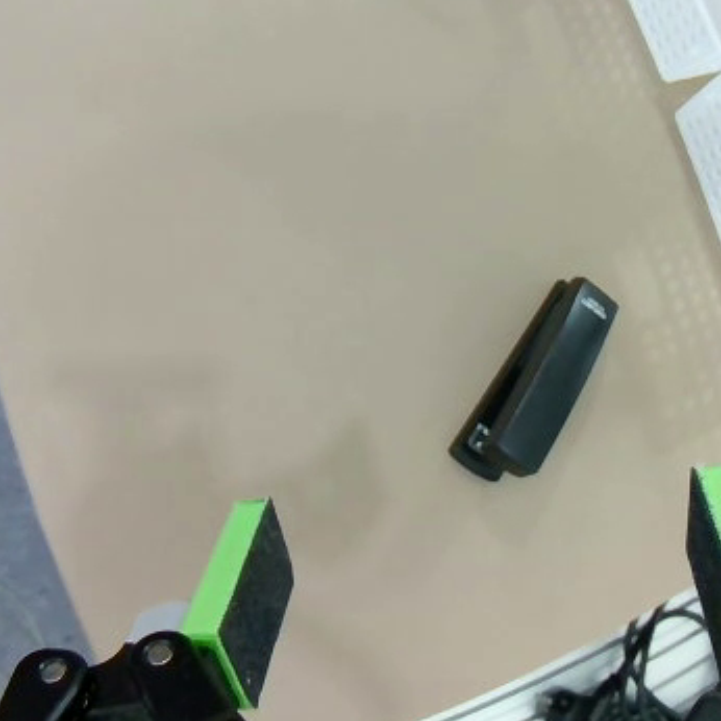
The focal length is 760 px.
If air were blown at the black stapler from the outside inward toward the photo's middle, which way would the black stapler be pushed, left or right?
left
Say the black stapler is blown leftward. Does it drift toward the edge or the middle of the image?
the middle
